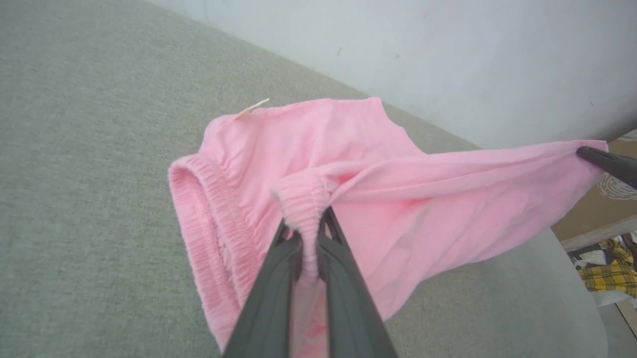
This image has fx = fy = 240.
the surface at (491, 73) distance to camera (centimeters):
60.2
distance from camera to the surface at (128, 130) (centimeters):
17.5
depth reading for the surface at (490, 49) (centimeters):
54.9
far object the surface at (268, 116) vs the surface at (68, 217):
surface at (268, 116)
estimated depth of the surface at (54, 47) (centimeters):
18.8
